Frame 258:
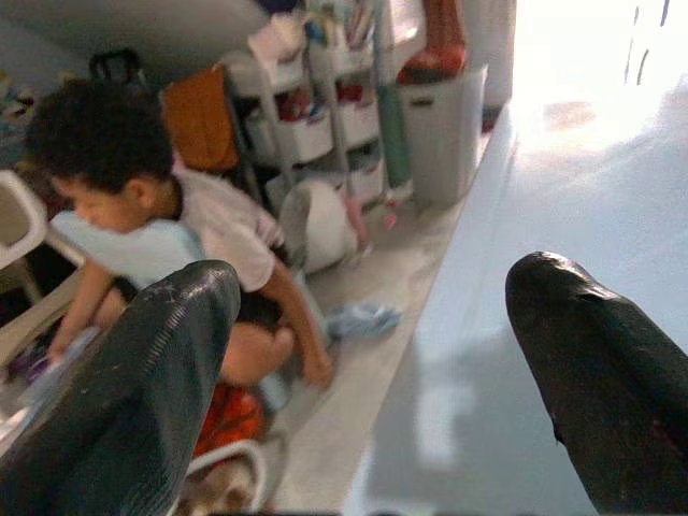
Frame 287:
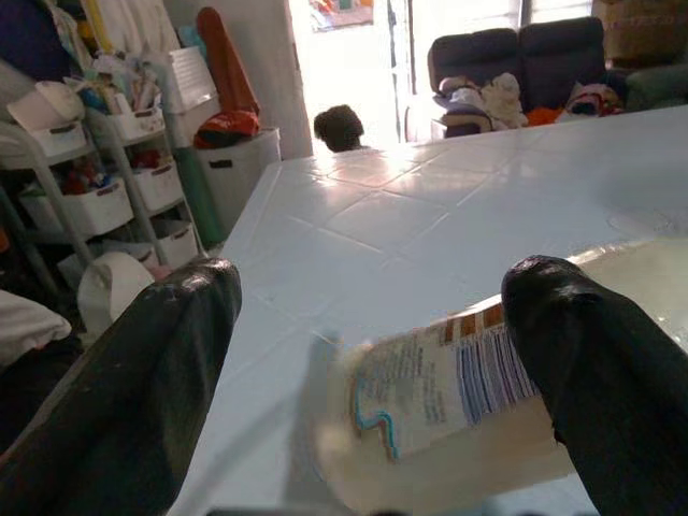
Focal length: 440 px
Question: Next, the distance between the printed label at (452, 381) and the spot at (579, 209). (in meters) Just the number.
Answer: 0.362

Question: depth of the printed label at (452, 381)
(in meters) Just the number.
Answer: 0.137

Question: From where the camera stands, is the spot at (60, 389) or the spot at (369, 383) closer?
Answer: spot at (60, 389)

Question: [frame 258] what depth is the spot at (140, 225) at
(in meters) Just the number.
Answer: 0.759

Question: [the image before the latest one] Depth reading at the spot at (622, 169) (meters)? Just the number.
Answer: 0.405

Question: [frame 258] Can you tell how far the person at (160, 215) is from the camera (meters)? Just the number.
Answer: 0.779

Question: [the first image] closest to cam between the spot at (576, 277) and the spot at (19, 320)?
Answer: spot at (576, 277)

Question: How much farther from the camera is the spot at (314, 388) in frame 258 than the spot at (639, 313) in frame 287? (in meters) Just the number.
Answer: 1.050

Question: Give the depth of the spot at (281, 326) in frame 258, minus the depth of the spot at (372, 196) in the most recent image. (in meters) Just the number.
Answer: 0.392

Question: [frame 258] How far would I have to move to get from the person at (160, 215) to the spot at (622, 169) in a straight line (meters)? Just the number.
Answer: 0.703

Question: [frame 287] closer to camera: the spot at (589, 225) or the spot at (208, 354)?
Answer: spot at (208, 354)

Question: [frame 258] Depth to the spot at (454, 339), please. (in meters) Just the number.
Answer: 0.256

